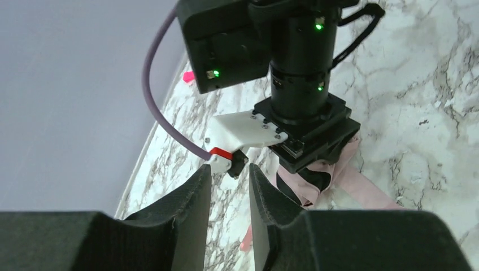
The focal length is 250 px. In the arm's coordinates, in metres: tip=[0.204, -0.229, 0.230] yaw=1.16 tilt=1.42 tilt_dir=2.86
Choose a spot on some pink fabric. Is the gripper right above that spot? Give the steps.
Pink fabric: pixel (348, 179)
Where the gripper would land: (346, 220)
Offset right in the picture ≈ 0.013 m
Offset up in the picture ≈ 0.050 m
Picture right, in the arm's axes = (cos(yaw), sin(yaw)) = (cos(1.16), sin(1.16)) = (0.399, 0.917)
Picture up, in the arm's axes = (-sin(yaw), cos(yaw)) = (-0.917, 0.399)
Move = offset right * picture right + offset up * picture up = 0.013 * (0.399, 0.917) + 0.050 * (-0.917, 0.399) = (-0.041, 0.032) m
Goal = tip + move = (0.204, -0.229) + (-0.041, 0.032) = (0.163, -0.197) m
Length of the move = sqrt((-0.041)^2 + 0.032^2) = 0.052 m
Lined up (within 0.02 m)? 0.052 >= 0.02, so no
